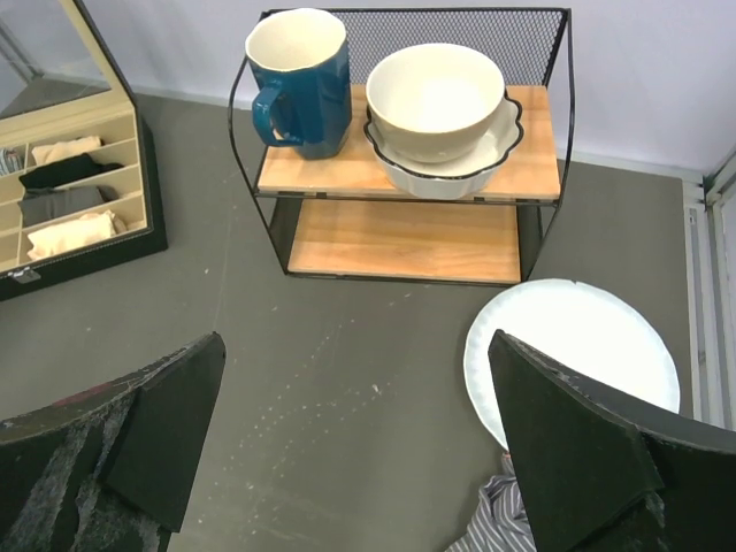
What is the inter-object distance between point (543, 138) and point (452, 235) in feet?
0.572

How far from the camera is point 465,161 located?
38.2 cm

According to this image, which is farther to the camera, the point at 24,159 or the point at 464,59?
the point at 24,159

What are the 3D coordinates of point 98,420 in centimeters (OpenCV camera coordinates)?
(-4.7, 2.5, 7.8)

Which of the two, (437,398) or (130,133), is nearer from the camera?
(437,398)

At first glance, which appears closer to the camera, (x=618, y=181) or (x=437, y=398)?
(x=437, y=398)

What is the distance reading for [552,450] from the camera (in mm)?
101

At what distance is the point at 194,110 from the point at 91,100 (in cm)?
15.0

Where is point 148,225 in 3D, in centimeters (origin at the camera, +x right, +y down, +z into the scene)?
(-28.2, -6.9, 57.7)

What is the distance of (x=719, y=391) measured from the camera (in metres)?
0.485

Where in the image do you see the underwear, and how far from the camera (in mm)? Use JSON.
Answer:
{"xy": [78, 235], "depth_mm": 572}

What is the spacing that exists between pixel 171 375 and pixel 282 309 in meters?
0.453

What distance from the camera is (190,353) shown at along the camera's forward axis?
0.120 metres

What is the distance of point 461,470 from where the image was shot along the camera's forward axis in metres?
0.452

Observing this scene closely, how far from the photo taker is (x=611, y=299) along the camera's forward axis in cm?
48.8

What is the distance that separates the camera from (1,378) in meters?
0.536

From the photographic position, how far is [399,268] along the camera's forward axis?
0.560m

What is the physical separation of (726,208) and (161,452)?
0.729m
